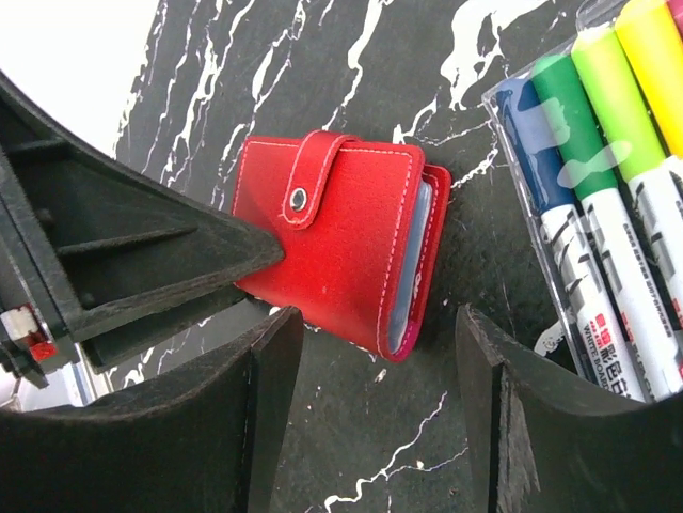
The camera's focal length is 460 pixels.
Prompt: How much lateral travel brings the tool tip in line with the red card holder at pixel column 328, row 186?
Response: 2.0 cm to the left

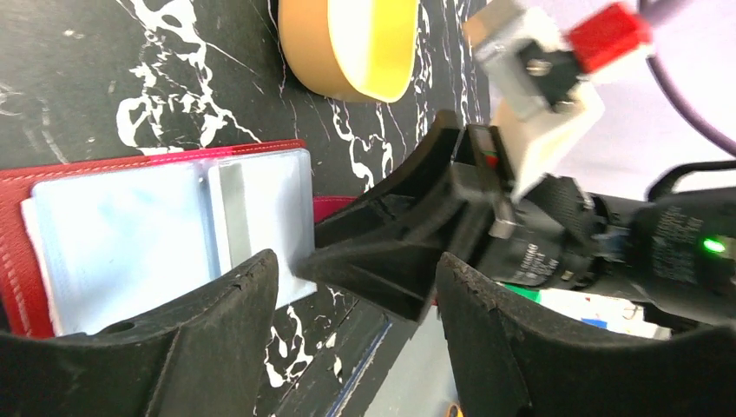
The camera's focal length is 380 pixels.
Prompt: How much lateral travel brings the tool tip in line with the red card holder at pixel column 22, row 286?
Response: 11.8 cm to the left

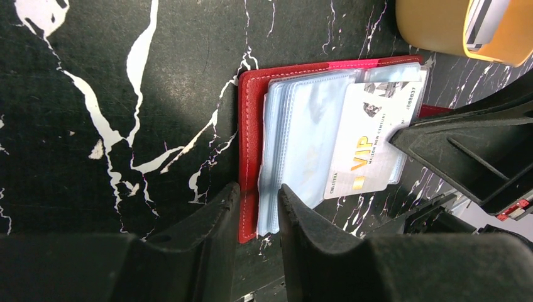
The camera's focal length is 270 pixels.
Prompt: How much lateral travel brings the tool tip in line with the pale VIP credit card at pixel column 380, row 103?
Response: 7.5 cm to the right

